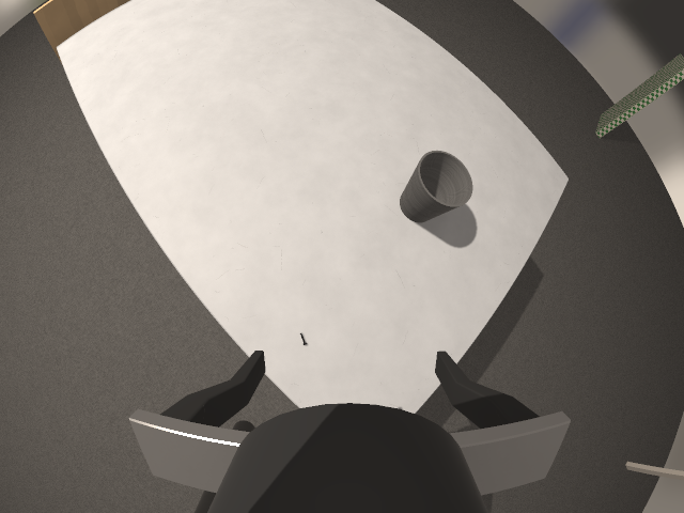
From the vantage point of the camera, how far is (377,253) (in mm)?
447

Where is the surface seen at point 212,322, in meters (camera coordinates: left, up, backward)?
(0.506, -0.256, -1.086)

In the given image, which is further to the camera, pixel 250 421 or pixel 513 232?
pixel 250 421

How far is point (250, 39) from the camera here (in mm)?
509

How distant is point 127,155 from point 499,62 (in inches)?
107.25

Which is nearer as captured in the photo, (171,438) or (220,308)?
(171,438)

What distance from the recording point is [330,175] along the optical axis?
18.20 inches

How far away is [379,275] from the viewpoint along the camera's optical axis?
0.44 metres

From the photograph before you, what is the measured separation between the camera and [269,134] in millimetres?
460

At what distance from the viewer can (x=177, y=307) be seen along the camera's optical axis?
3.507ft

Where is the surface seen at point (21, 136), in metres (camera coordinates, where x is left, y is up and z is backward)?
(2.028, 0.762, -1.020)

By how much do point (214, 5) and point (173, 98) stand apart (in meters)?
0.35

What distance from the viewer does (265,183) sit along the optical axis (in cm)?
43.8

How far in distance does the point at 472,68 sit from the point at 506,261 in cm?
204.7

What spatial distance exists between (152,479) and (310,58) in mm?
1570

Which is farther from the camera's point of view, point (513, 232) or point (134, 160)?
point (513, 232)

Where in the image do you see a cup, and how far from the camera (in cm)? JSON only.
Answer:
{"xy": [439, 183], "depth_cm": 45.0}

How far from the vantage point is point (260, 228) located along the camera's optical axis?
420 millimetres
